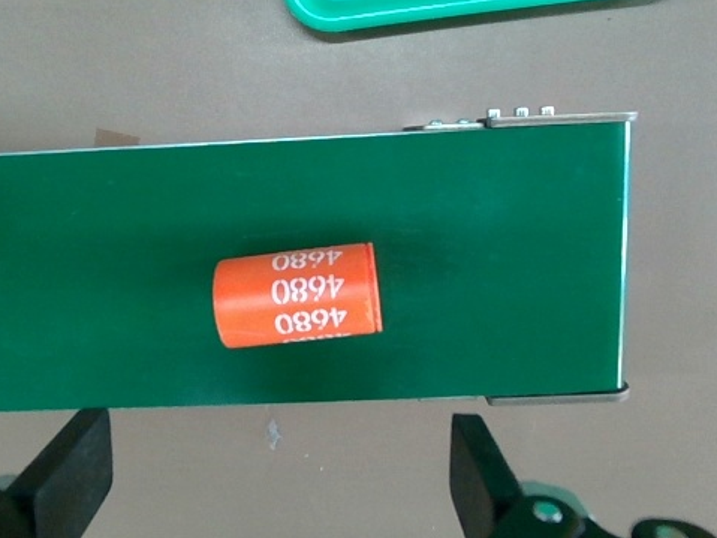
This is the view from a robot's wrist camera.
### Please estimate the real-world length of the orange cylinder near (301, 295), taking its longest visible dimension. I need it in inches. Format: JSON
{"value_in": 3.0}

